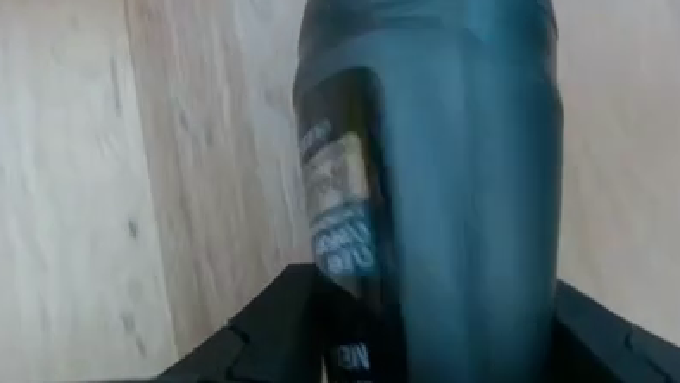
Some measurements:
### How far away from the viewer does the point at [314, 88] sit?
I'd say 7.9 centimetres.

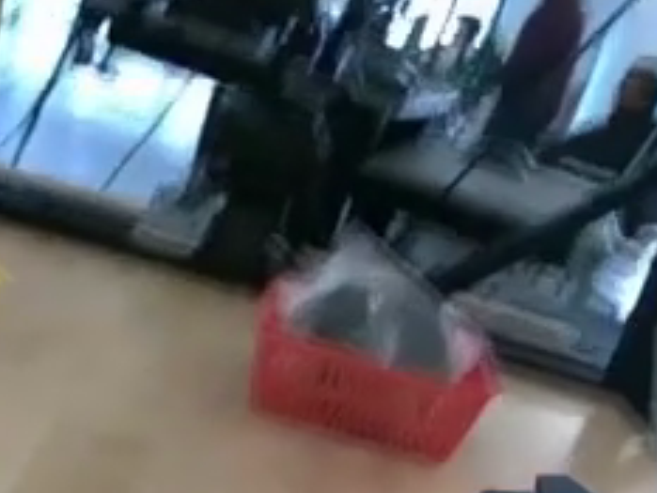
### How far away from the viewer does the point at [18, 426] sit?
I'd say 46.7 centimetres.

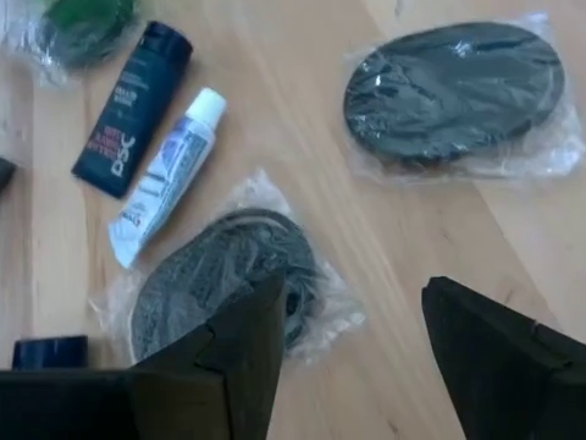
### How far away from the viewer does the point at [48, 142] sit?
I'd say 27.4 centimetres.

